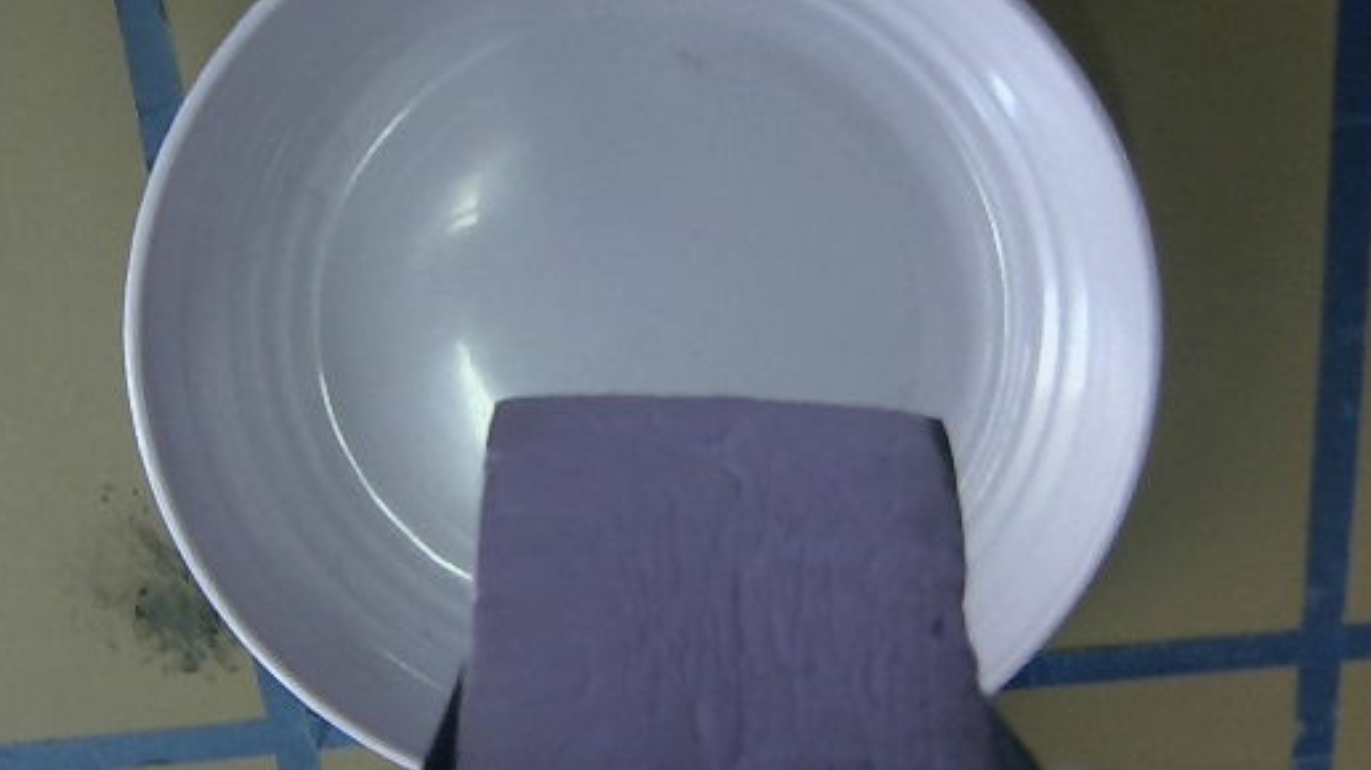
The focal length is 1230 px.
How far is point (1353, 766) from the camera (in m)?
0.289
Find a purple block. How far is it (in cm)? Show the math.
Pixel: (721, 625)
Edge pixels: (474, 650), (971, 650)
Size in pixels = 971 - 474 = 497 px
Real size: about 5.1 cm
Depth = focal length * real size / size in pixels = 1230 * 5.1 / 497 = 12.6 cm
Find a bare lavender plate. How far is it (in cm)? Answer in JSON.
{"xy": [628, 197], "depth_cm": 24.9}
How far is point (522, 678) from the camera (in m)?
0.124
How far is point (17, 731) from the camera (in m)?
0.288
